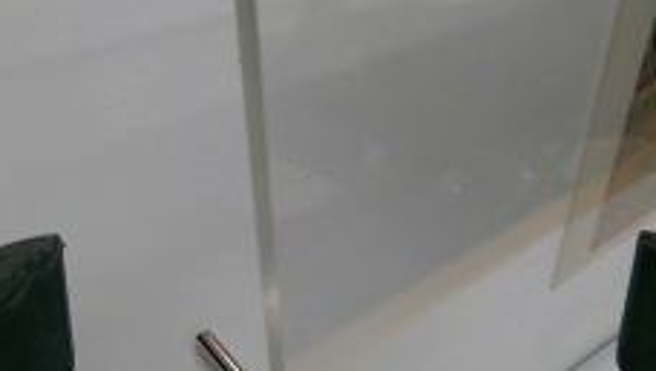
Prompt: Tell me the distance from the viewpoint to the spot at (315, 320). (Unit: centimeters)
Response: 10.1

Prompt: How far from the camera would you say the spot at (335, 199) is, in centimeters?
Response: 9.2

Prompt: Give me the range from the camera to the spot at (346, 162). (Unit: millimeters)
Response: 90

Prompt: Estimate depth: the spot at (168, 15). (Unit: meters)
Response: 0.319

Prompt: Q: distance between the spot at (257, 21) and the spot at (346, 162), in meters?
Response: 0.027

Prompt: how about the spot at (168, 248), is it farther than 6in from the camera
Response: yes

